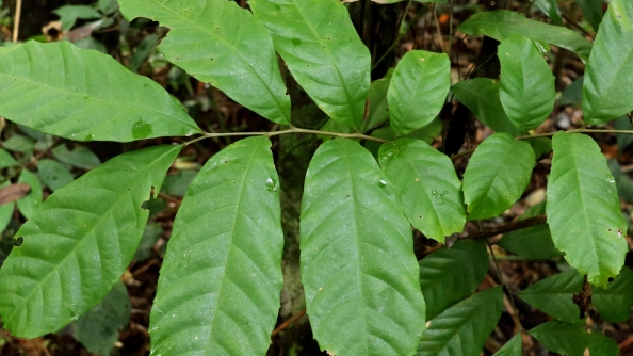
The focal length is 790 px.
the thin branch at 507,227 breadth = 0.004 m
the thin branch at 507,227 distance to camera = 0.451 m
